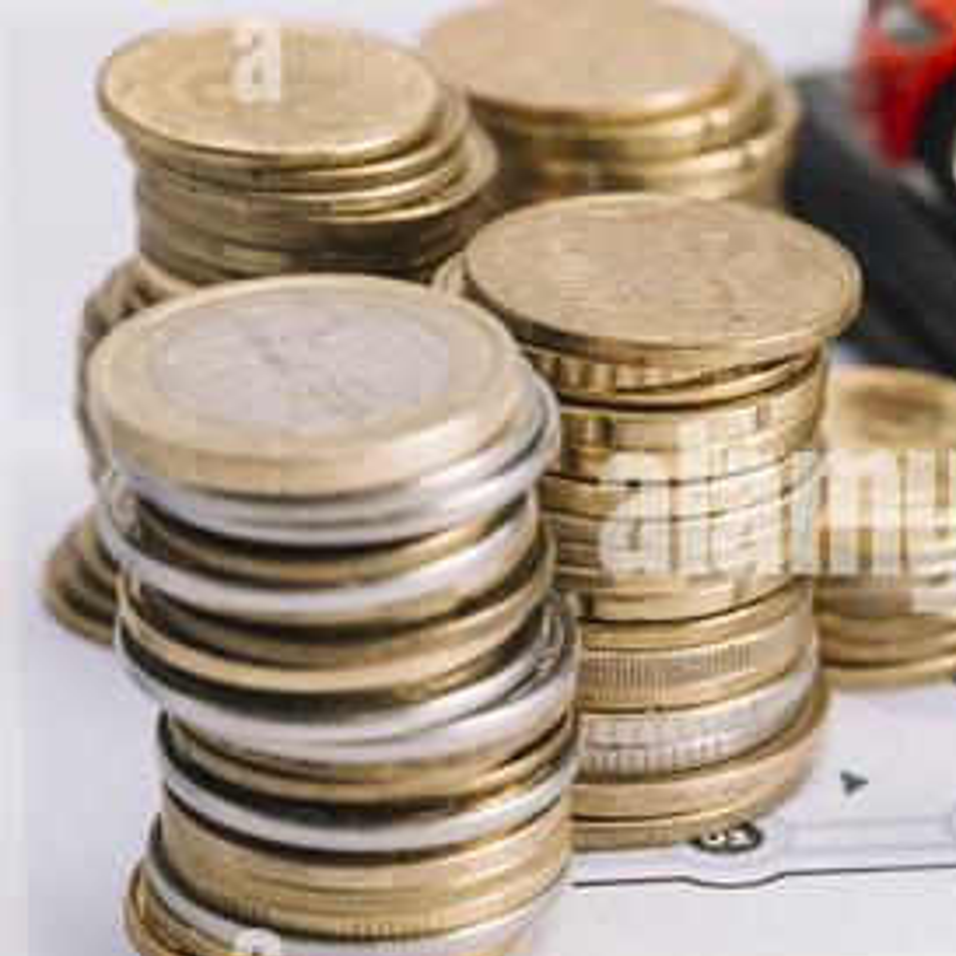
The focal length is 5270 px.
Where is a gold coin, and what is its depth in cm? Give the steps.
Position in the image: (302, 386)
Opposite edges: (92, 393), (516, 376)
Size in pixels = sqrt((516 - 92)**2 + (393 - 376)**2) = 424 px
Actual size ~ 2.3 cm
Depth = focal length * actual size / size in pixels = 5270 * 2.3 / 424 = 28.6 cm
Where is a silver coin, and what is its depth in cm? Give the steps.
Position in the image: (281, 597)
Opposite edges: (117, 562), (534, 537)
Size in pixels = sqrt((534 - 117)**2 + (562 - 537)**2) = 418 px
Actual size ~ 2.3 cm
Depth = focal length * actual size / size in pixels = 5270 * 2.3 / 418 = 29.0 cm
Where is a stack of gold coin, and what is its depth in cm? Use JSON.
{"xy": [337, 635], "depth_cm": 28.7}
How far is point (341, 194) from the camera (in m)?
0.323
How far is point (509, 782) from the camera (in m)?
0.297
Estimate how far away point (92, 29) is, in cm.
41.7
